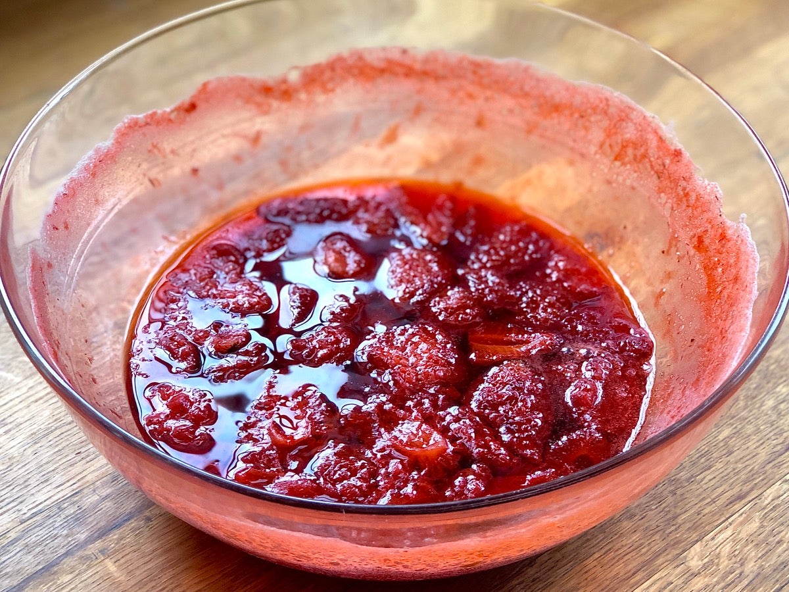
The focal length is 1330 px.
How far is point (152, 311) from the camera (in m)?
0.37
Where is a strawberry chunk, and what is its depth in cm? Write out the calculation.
Location: (515, 408)
Edge pixels: (494, 366), (540, 458)
Apparent span = sqrt((540 - 494)**2 + (458 - 366)**2) = 103 px
True span ~ 2.6 cm
Distance = focal length * true span / apparent span = 1330 * 2.6 / 103 = 33.6 cm
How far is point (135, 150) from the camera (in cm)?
38.9
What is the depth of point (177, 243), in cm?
40.1
